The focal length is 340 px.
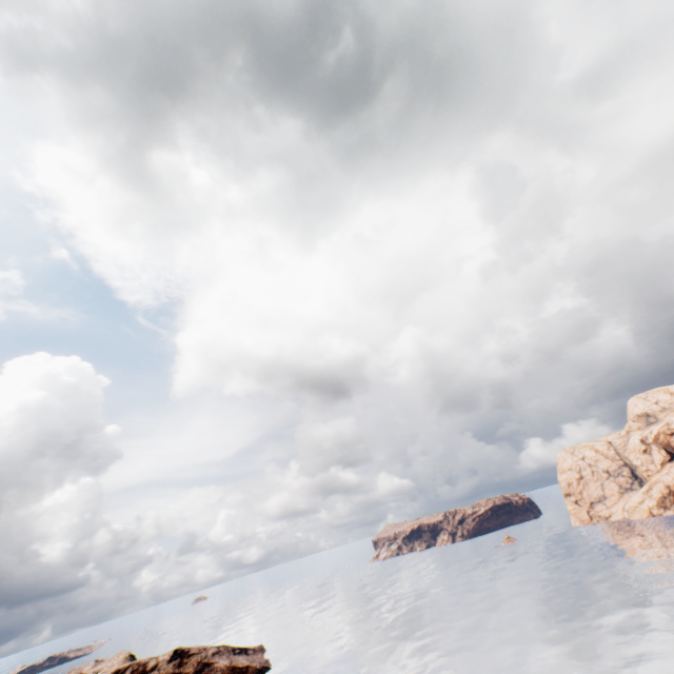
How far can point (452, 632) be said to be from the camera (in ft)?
225

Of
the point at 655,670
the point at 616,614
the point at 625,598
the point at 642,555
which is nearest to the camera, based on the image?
the point at 655,670

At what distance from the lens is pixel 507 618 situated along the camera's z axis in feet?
220

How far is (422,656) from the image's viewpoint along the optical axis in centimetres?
6175

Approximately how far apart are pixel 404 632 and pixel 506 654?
96.4 ft

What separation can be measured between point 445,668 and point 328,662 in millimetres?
29721

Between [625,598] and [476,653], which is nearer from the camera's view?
[476,653]

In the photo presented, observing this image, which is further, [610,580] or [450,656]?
[610,580]

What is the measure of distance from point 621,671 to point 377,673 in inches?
1513

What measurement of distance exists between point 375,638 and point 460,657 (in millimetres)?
27649

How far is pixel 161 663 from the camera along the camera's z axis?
2982 inches

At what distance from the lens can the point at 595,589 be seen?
68.6 meters

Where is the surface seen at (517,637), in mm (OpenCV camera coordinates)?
(31269, 52054, 58344)

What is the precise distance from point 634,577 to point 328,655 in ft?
220

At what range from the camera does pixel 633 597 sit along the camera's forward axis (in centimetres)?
6034

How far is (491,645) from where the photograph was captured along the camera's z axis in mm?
58406

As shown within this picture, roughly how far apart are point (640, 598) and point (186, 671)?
9253 cm

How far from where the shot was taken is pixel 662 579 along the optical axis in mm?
63906

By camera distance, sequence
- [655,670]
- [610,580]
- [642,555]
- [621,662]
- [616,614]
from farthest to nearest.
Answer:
[642,555], [610,580], [616,614], [621,662], [655,670]

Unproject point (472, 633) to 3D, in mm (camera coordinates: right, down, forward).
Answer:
(26152, 57290, 65125)

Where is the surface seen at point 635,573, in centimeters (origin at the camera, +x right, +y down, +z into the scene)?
(6257, 4955, 7062)

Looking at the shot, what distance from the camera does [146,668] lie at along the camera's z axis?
246ft

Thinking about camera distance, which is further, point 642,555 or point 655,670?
point 642,555
